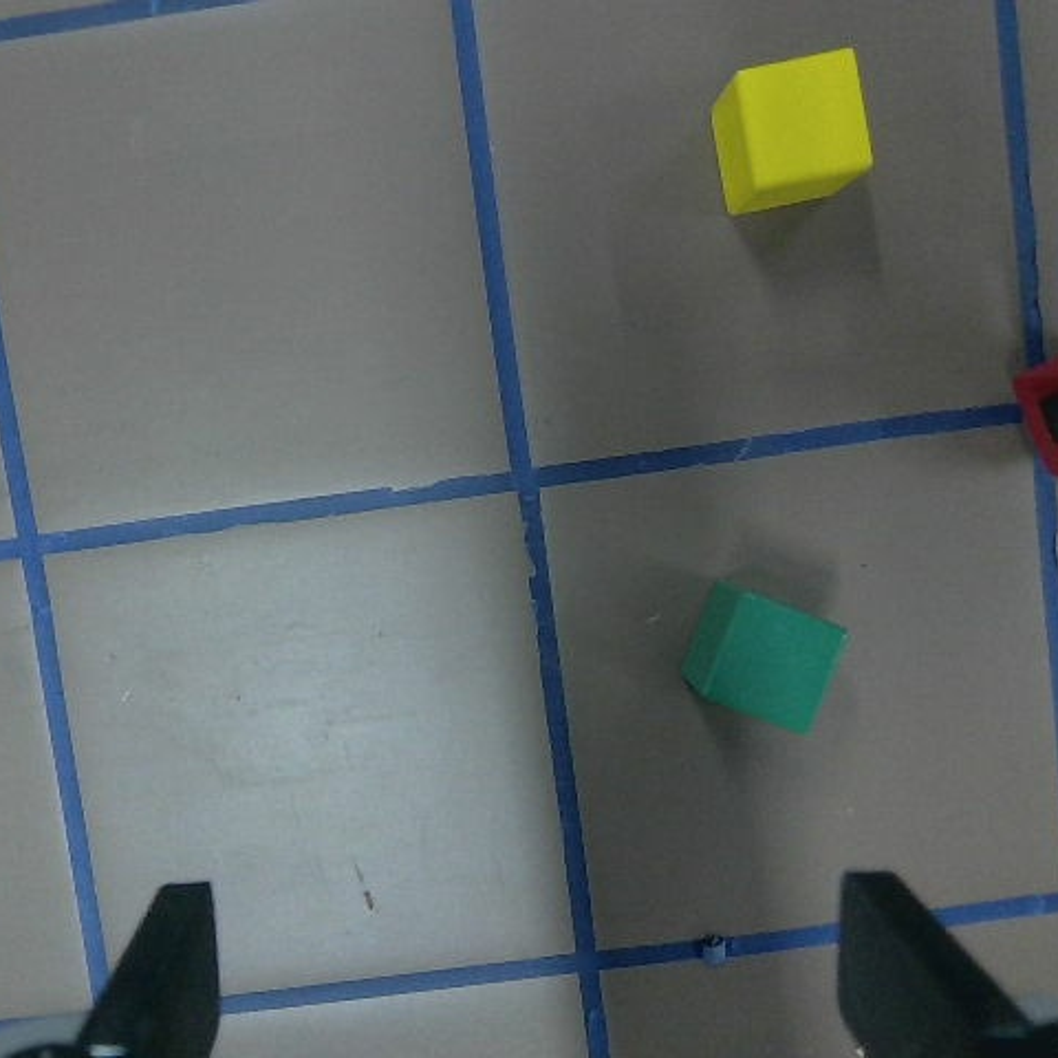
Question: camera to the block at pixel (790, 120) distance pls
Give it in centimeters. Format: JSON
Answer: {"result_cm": 42.0}

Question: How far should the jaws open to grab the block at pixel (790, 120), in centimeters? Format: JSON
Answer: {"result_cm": 6.1}

